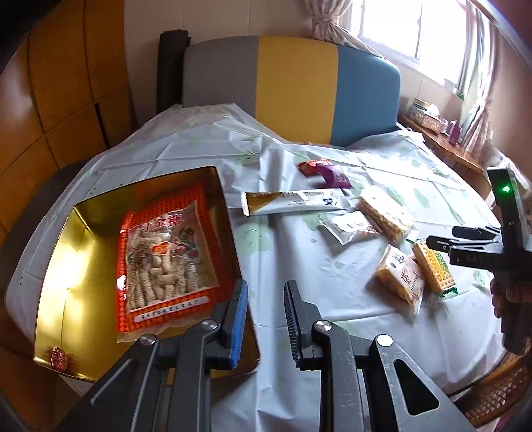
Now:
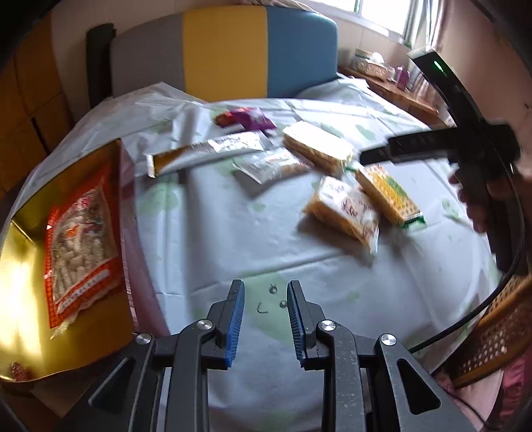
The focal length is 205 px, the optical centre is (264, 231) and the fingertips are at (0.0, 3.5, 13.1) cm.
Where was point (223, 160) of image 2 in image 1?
[310, 214]
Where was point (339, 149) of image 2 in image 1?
[402, 218]
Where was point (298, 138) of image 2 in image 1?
[371, 203]
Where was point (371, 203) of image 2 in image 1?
[420, 272]
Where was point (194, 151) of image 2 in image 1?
[285, 199]
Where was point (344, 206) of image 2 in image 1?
[403, 274]
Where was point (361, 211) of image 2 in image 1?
[413, 280]
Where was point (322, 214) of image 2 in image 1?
[385, 279]
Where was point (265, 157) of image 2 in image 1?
[346, 218]
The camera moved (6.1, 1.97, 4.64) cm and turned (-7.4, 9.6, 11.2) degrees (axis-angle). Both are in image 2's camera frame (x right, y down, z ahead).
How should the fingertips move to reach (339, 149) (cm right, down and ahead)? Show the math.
Match in image 1: (402, 218)
Lens distortion: too large to triangulate
Depth by eye ~ 26.6 cm
Right of the camera ~ 11.1 cm
Down from the camera ~ -12.0 cm
Offset = (right, down, depth) - fingertips = (11.1, -12.0, 26.6) - (0.0, 3.5, 13.1) = (11.1, -15.5, 13.5) cm
Between the fingers? no
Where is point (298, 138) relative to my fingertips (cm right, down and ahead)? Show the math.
Match in image 1: (371, 203)
Lens distortion: too large to triangulate
Depth by eye ~ 26.8 cm
Right of the camera ~ 4.9 cm
Down from the camera ~ -13.4 cm
Offset = (right, down, depth) - fingertips = (4.9, -13.4, 26.8) - (0.0, 3.5, 13.1) = (4.9, -16.9, 13.7) cm
Between the fingers? no
